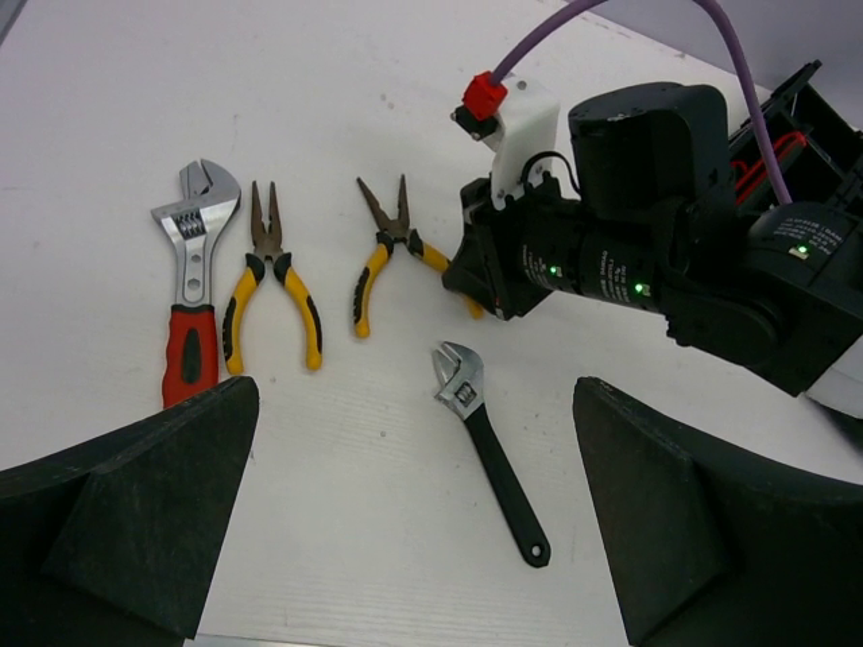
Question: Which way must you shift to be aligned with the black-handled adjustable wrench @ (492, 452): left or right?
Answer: My answer: right.

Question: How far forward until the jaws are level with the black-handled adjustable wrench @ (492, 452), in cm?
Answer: That'd be 10.8 centimeters.

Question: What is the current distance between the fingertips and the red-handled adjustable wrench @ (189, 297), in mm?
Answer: About 295 millimeters from the red-handled adjustable wrench @ (189, 297).

